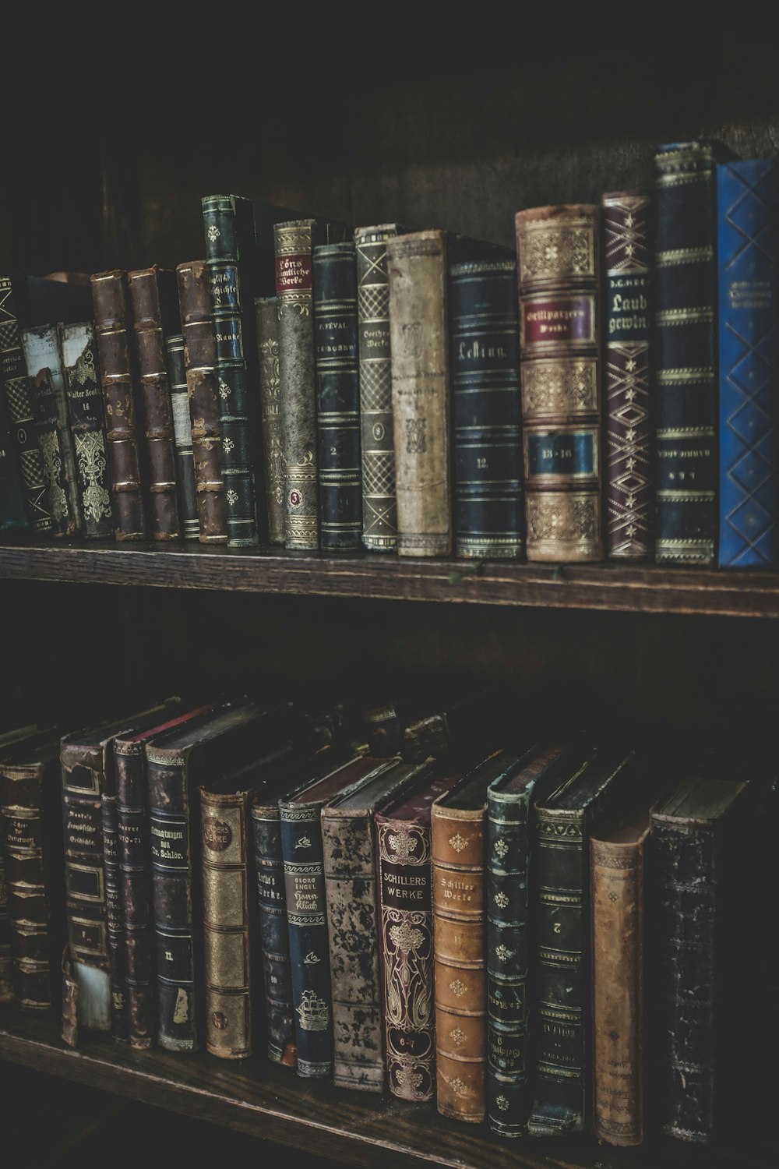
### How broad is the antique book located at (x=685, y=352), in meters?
approximately 0.029 m

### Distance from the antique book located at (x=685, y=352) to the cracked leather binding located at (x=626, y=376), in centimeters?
approximately 3.3 cm

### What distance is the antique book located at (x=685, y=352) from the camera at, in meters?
approximately 0.729 m

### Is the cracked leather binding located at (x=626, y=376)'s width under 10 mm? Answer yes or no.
no

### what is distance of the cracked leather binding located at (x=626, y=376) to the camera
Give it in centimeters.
approximately 74.7 cm

